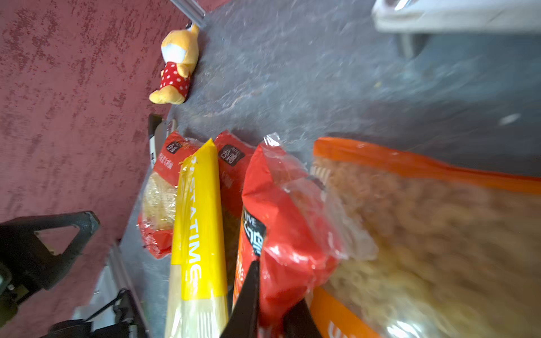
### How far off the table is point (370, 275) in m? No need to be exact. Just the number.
0.04

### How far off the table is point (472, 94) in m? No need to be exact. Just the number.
0.00

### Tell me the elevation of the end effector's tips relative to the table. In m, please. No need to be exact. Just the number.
0.13

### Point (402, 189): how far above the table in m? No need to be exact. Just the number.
0.04

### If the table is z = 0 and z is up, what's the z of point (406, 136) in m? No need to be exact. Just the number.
0.00

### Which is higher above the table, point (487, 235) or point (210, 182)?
point (210, 182)

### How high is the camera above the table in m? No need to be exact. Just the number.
0.21

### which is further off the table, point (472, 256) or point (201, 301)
point (201, 301)

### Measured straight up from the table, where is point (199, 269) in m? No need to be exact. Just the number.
0.09

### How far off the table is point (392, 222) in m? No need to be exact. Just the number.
0.04

